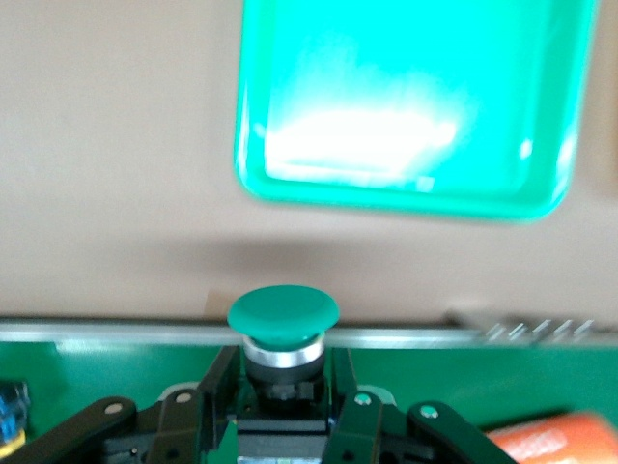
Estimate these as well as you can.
With the camera at the origin and axes x right, y down, z forward, what are the coordinates of the green-capped button in inches? (-0.4, 1.2, 5.3)
